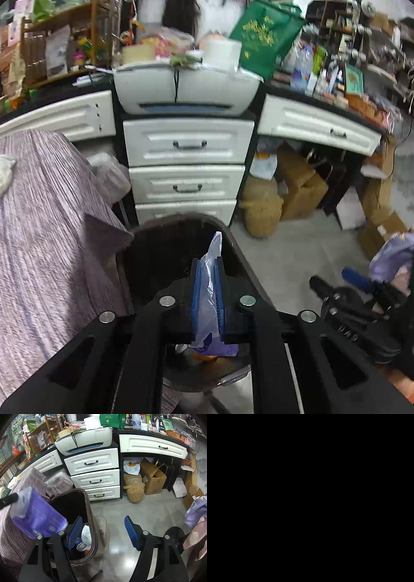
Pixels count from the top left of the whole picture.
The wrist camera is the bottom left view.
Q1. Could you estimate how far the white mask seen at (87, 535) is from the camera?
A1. The camera is 13.2 in from the white mask seen at (87, 535).

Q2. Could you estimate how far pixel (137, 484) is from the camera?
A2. The camera is 30.0 in from pixel (137, 484).

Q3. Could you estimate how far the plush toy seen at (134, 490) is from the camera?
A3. The camera is 29.7 in from the plush toy seen at (134, 490).

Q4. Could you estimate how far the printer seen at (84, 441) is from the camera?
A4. The camera is 16.1 in from the printer seen at (84, 441).

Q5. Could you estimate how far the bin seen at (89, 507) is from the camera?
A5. The camera is 10.7 in from the bin seen at (89, 507).

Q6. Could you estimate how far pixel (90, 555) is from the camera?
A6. The camera is 6.5 in from pixel (90, 555).

